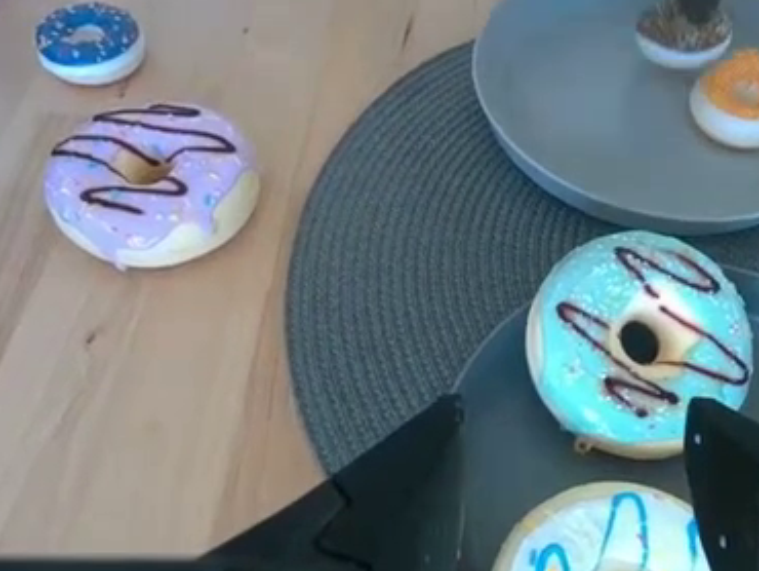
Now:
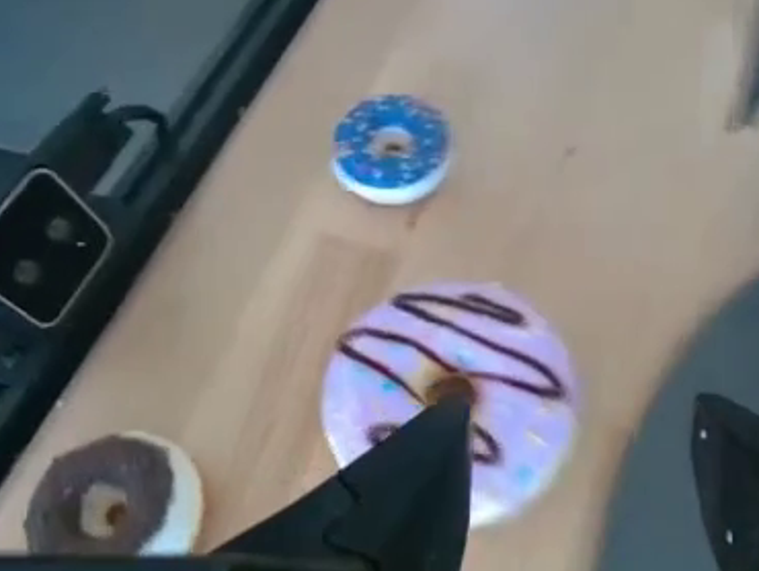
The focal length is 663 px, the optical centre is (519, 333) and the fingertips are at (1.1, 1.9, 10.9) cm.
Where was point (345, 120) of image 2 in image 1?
[43, 22]
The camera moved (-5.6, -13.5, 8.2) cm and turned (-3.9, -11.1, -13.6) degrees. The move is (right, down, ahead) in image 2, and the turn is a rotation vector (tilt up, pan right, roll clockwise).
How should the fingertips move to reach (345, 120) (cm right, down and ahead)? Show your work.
Same point in image 1: (43, 22)
Lens distortion: small
Without the rotation = (43, 22) rotated by (3.9, 11.1, 13.6) degrees = (283, -84)
Shift in y = -84 - 120 = -204 px
Pixels from centre = -84 - 333 = -417 px
Depth = (focal length × move down - pixels from centre × move ahead) / shift = (663 × (-13.5) - (-417) × 8.2) / (-204) = (-8950.5 - (-3419.4)) / (-204) = -5531.1 / (-204) = 27.1 cm
Right of the camera = (x - centre x) × depth / focal length = (345 - 519) × 27.1 / 663 = -7.1 cm
Down from the camera = (y - centre y) × depth / focal length = (120 - 333) × 27.1 / 663 = -8.7 cm
Offset = (right, down, depth) - fingertips = (-7.1, -8.7, 27.1) - (1.1, 1.9, 10.9) = (-8.2, -10.6, 16.2) cm
Would closing now pinch that exact spot? no
